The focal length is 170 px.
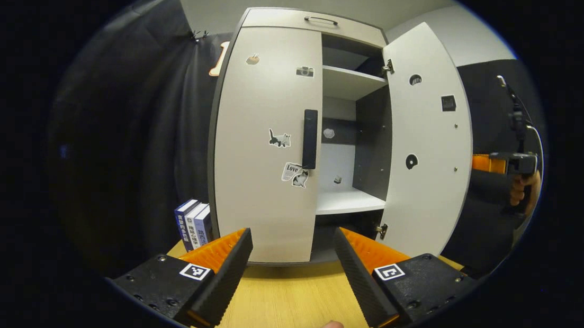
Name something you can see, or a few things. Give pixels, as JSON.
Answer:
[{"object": "shoe cabinet", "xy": [294, 19]}]

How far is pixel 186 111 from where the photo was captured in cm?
73.2

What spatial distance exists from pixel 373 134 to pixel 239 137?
460 millimetres

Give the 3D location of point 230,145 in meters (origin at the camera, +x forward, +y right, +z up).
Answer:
(0.361, -0.138, 0.047)

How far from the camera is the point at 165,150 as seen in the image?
25.40 inches

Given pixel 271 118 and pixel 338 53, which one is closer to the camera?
pixel 271 118

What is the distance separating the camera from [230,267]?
0.279ft

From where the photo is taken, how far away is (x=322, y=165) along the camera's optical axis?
0.714 meters

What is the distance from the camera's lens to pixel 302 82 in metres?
0.364

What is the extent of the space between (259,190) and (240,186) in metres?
0.047

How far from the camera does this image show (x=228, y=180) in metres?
0.370

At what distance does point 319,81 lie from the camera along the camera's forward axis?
0.369 meters

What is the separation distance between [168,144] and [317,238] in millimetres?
827

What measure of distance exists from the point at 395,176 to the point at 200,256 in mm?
484

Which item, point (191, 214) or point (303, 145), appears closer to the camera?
point (303, 145)

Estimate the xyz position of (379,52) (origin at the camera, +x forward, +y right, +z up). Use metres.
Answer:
(0.418, 0.315, 0.448)

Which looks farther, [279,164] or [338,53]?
[338,53]

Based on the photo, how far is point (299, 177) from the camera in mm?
390
